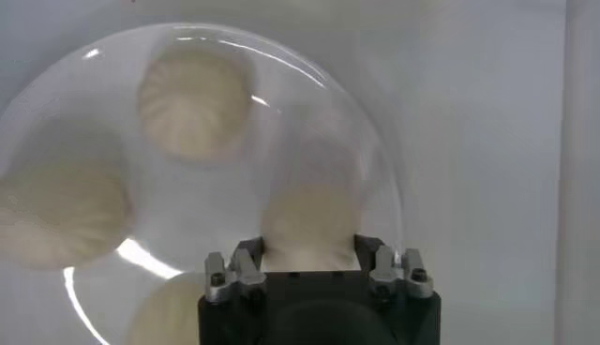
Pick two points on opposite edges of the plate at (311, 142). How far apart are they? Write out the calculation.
Physical span ≈ 19.2 cm
Edge pixels: (118, 33), (201, 269)
Apparent span = √((201 - 118)² + (269 - 33)²) = 250 px
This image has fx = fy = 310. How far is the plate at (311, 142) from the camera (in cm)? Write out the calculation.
Distance from the camera = focal length × physical span / apparent span = 310 × 19.2 / 250 = 23.8 cm
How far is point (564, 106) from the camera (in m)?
0.291
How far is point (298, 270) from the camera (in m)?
0.225
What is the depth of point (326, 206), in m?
0.235
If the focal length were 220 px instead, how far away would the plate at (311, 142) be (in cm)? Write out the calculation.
Distance from the camera = focal length × physical span / apparent span = 220 × 19.2 / 250 = 16.9 cm
